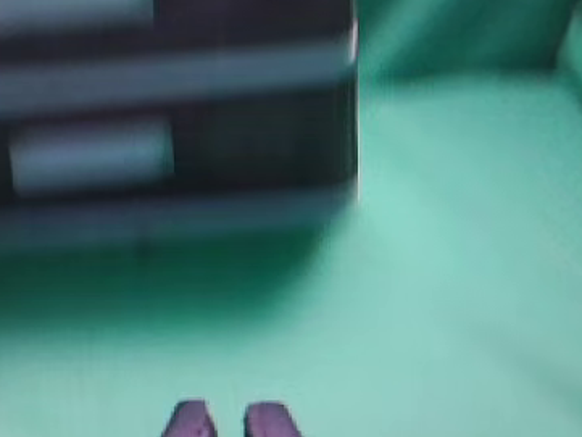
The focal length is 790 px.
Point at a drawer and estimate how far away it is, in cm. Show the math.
Position in the image: (286, 141)
Edges: (112, 111), (122, 201)
Size in pixels = √((122 - 112)² + (201 - 111)²) = 91 px
Physical size ≈ 6.1 cm
Depth = focal length × physical size / size in pixels = 790 × 6.1 / 91 = 53.0 cm
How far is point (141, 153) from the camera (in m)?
0.494
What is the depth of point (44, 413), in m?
0.392
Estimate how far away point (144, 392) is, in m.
0.394
